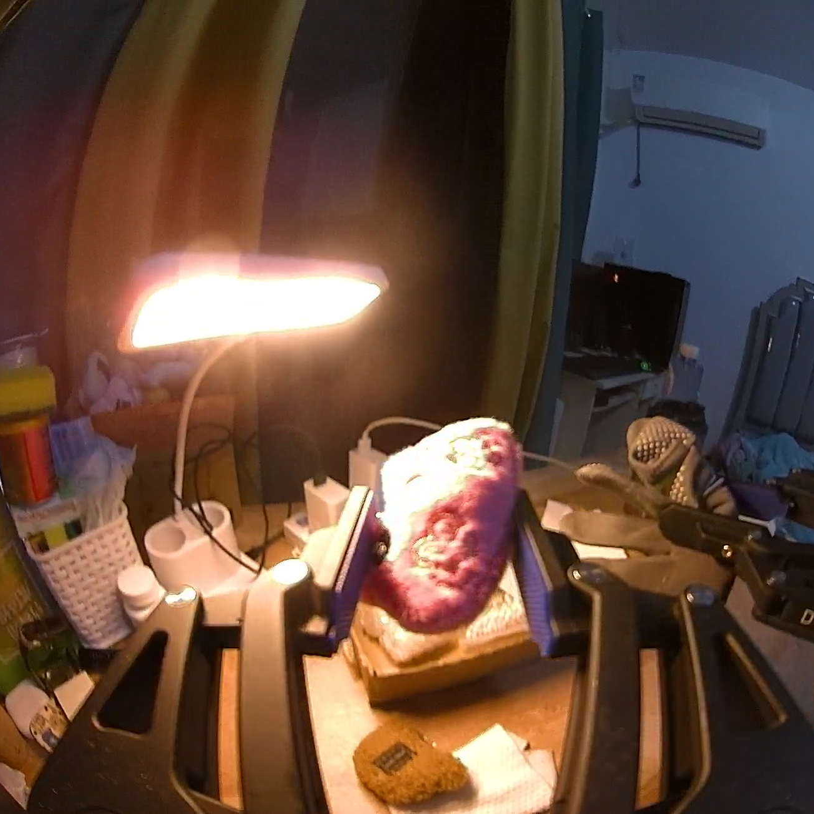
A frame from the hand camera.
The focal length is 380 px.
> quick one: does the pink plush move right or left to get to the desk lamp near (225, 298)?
left
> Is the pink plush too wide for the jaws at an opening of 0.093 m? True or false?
false
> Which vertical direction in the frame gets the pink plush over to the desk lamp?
up
